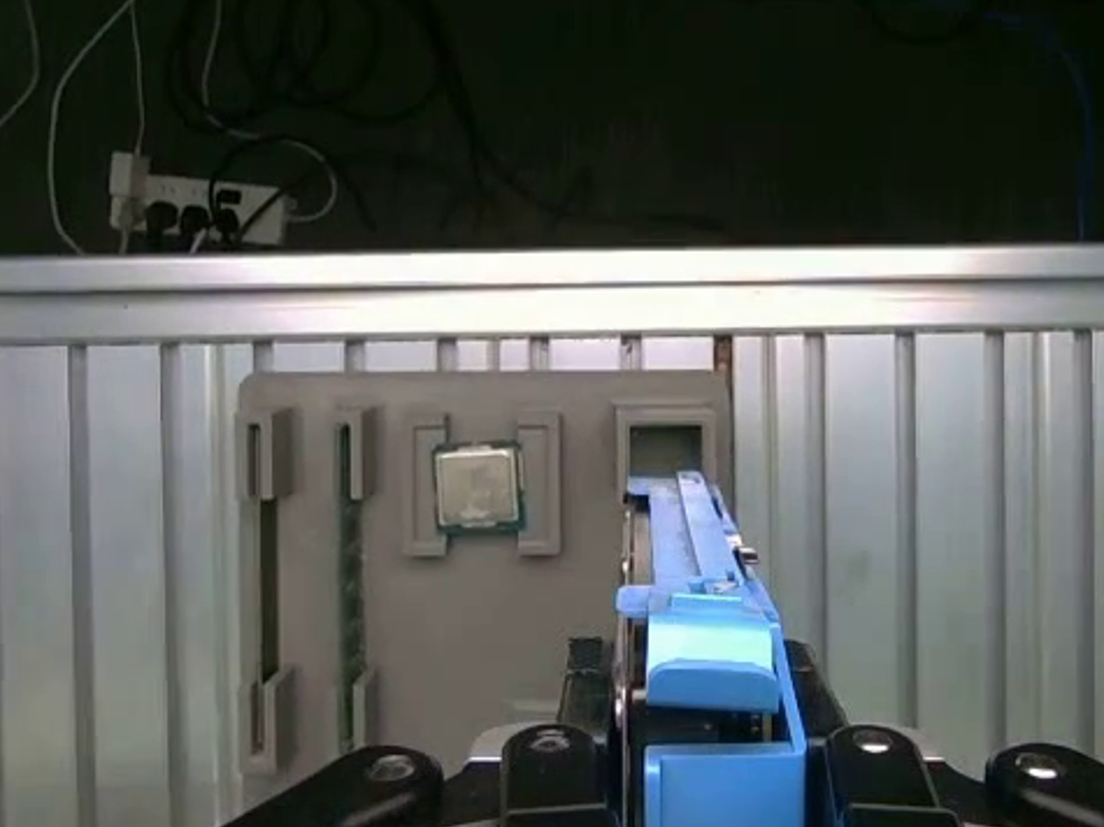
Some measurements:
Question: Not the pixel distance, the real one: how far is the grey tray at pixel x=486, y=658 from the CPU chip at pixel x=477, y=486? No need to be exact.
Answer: 8cm

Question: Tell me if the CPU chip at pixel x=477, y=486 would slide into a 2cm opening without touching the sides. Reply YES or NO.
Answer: NO

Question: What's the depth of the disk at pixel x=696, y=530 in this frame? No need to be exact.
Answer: 19cm

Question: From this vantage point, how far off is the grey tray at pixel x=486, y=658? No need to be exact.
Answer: 39cm

